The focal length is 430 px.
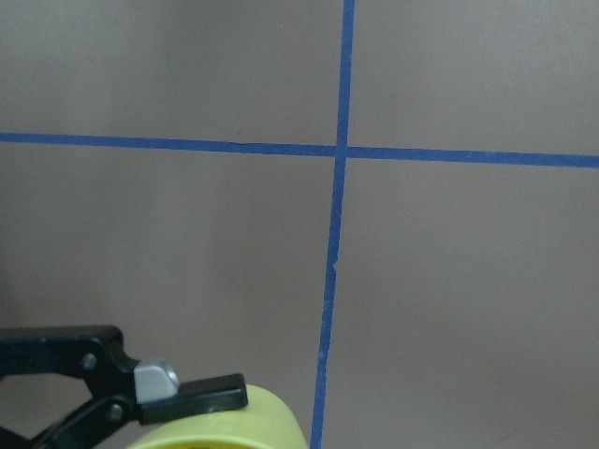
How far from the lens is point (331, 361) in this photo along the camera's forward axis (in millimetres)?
389

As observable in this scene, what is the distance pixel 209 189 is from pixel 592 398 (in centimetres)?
37.3

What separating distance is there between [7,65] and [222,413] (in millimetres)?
484

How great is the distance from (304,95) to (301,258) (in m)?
0.149

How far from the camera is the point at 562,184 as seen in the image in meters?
0.351

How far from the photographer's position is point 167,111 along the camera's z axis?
423mm

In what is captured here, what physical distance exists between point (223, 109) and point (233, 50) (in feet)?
0.185

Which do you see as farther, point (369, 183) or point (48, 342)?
point (369, 183)

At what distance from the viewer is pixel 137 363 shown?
15.8 centimetres

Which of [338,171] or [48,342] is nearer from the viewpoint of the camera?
[48,342]

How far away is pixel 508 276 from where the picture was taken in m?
0.359

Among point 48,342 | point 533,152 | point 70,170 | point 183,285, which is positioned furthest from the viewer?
point 70,170

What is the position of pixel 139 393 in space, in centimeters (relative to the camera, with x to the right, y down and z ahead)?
(-5.6, 6.0, 15.1)

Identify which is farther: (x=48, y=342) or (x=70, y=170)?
(x=70, y=170)

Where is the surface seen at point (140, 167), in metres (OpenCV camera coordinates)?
(-0.158, -0.055, 0.429)

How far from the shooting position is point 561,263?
0.351m

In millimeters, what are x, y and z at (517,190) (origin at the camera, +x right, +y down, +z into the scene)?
(181, -27, 358)

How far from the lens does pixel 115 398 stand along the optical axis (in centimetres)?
14.6

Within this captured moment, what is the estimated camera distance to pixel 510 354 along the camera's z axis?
359mm

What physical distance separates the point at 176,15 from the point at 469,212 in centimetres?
33.3

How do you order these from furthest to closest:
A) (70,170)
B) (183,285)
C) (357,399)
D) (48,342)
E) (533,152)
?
1. (70,170)
2. (183,285)
3. (357,399)
4. (533,152)
5. (48,342)

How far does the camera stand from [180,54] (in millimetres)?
421

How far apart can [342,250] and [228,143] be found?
0.147 metres
